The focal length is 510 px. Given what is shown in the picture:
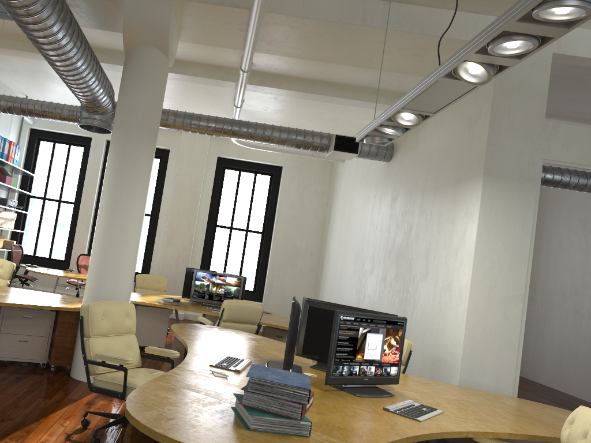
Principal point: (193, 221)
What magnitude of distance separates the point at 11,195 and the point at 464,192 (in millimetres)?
9981

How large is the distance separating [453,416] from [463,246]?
2.54 meters

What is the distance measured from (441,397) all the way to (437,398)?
0.25 ft

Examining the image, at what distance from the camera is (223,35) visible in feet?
20.0

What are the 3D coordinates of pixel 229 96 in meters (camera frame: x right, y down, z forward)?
(0.66, -2.26, 9.22)

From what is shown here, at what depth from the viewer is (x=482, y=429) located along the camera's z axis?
310cm

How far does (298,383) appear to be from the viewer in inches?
98.7

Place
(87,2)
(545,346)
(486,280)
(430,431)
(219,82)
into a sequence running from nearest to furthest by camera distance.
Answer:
1. (430,431)
2. (486,280)
3. (87,2)
4. (219,82)
5. (545,346)

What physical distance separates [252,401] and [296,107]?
7.52m

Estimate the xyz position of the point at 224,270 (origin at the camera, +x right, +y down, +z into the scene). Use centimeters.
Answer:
(75, 118, 1237)

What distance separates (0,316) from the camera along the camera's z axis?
5486mm

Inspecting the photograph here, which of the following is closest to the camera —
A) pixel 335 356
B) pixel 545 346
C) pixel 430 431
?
pixel 430 431

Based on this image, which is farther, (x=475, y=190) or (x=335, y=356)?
(x=475, y=190)

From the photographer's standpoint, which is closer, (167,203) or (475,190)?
(475,190)

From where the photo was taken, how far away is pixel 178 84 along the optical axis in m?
9.04

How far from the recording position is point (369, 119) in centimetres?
929

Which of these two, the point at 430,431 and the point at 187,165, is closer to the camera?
the point at 430,431

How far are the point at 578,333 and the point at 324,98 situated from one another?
6982mm

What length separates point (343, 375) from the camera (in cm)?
351

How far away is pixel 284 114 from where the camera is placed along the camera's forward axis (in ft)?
32.2

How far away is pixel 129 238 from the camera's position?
5575mm

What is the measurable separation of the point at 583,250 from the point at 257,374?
10.5 m

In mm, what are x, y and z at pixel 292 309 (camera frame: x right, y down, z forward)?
(703, 625, 3632)
